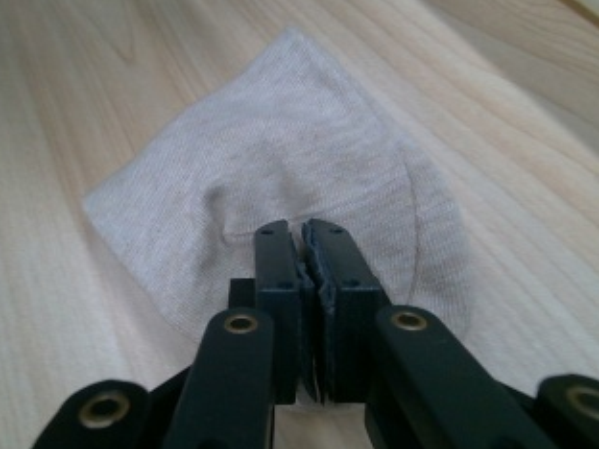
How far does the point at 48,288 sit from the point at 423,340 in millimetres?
113

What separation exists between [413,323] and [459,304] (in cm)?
4.2

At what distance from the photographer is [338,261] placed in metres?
0.076

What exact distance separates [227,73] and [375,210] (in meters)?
0.090

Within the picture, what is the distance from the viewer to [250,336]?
0.062m

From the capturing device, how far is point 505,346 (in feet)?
0.373

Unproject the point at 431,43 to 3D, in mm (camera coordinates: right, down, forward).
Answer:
(49, -68, 162)

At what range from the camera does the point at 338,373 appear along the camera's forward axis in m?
0.071

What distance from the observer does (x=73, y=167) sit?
14.2cm

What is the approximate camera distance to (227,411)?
0.049m

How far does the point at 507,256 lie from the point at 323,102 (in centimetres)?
6.9

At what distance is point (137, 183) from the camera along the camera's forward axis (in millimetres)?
114

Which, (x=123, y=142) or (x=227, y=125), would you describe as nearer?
(x=227, y=125)

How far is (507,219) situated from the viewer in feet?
0.426

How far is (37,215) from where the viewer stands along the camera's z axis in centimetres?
13.4

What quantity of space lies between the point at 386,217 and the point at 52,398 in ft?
0.336

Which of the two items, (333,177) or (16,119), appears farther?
(16,119)

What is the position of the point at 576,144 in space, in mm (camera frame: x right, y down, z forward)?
(88, -25, 141)

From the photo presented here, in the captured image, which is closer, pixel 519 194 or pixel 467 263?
pixel 467 263

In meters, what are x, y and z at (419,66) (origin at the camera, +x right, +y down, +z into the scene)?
(0.043, -0.058, 0.157)

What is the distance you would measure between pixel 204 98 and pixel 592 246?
13.1cm
